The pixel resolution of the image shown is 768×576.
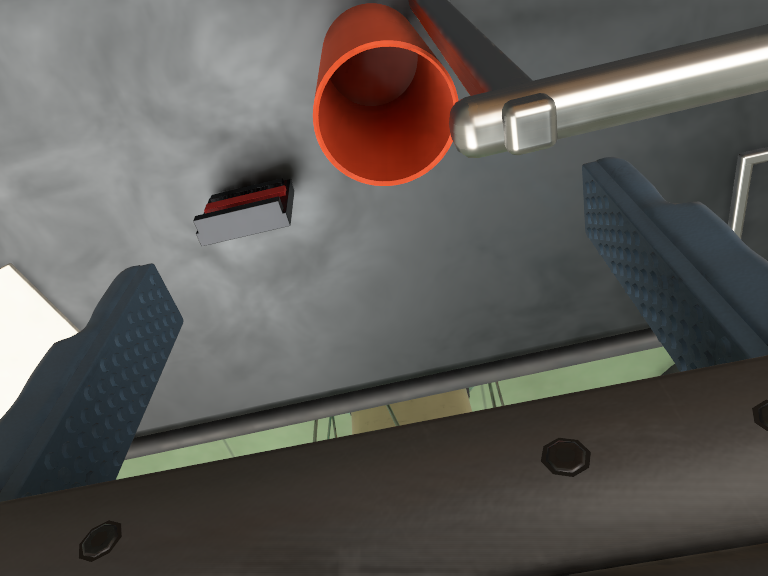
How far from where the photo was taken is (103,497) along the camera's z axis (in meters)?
0.07

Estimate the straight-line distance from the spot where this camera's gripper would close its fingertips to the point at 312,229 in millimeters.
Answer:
288

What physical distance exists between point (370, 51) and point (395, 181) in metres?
0.12

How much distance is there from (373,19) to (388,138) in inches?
2.46

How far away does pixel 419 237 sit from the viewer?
44.5 cm

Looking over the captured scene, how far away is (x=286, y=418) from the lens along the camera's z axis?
539mm

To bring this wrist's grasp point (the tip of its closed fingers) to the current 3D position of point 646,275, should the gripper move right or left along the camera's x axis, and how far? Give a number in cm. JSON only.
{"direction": "right", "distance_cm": 5.5}

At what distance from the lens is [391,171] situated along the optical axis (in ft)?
0.97

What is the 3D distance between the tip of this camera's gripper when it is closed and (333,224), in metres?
0.28

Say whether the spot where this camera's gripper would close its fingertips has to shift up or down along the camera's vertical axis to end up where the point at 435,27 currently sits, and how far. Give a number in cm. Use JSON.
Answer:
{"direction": "up", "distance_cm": 10.2}

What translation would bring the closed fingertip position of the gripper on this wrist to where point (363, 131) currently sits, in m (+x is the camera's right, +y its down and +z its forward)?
(-0.008, -0.080, 0.186)

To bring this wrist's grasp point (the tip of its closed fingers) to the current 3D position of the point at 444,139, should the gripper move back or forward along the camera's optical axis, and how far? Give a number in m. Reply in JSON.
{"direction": "forward", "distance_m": 0.130}

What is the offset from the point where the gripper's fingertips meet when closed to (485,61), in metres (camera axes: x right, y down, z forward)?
(0.037, -0.062, 0.035)

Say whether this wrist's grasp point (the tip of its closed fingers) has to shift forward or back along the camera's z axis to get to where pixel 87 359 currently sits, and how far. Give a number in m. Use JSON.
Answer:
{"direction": "back", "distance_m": 0.032}

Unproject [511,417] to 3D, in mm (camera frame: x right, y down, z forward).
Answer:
(14, 14, 64)

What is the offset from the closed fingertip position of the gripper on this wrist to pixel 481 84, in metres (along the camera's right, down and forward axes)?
(0.033, -0.051, 0.023)

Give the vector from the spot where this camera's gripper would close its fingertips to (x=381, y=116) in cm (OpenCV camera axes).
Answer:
(0.2, -9.6, 20.8)

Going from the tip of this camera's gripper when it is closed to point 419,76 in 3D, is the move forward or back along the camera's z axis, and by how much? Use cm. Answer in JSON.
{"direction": "forward", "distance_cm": 20.2}

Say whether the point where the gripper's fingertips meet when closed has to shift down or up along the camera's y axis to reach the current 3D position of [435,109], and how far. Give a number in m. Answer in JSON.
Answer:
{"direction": "up", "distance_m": 0.084}

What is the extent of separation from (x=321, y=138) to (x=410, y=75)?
12.4cm
